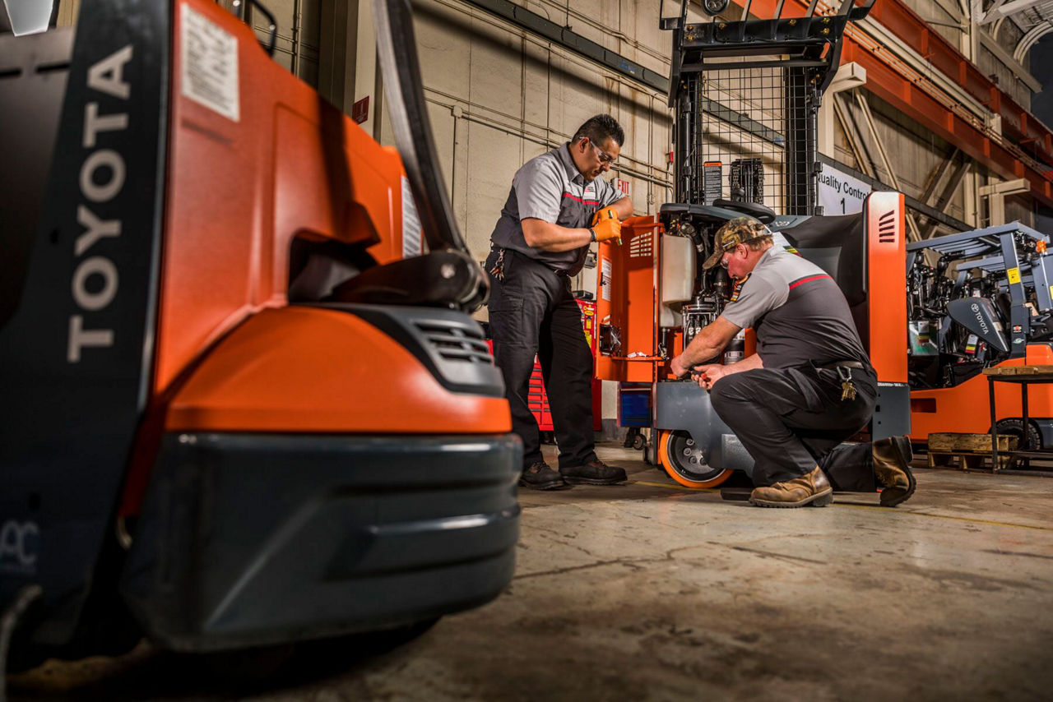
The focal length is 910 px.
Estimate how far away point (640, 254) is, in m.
4.684
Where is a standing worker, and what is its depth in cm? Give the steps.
Location: (545, 297)
Opposite edges: (545, 487), (586, 121)
Span in pixels = sqrt((586 - 545)**2 + (487 - 121)**2) = 368 px
Actual span ~ 154.2 cm
Distance from the camera = focal length * actual span / span in pixels = 910 * 154.2 / 368 = 381.3 cm
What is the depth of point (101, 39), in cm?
162.2
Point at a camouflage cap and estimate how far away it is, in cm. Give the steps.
Location: (735, 237)
Opposite edges: (702, 265), (759, 222)
Span in pixels = sqrt((759 - 702)**2 + (265 - 222)**2) = 71 px
Actual span ~ 29.2 cm
Distance from the camera = focal length * actual span / span in pixels = 910 * 29.2 / 71 = 374.3 cm
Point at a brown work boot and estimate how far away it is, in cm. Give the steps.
Location: (795, 492)
Opposite edges: (750, 499), (832, 487)
Span in pixels = sqrt((832 - 750)**2 + (499 - 487)**2) = 83 px
Actual span ~ 31.8 cm
Distance from the camera = focal length * actual span / span in pixels = 910 * 31.8 / 83 = 348.7 cm
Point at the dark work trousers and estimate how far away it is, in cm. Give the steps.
Location: (556, 348)
Opposite edges: (510, 248), (571, 463)
Span in pixels = sqrt((571 - 510)**2 + (463 - 248)**2) = 223 px
Actual span ~ 93.7 cm
Distance from the camera = focal length * actual span / span in pixels = 910 * 93.7 / 223 = 382.4 cm
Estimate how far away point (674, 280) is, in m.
4.515
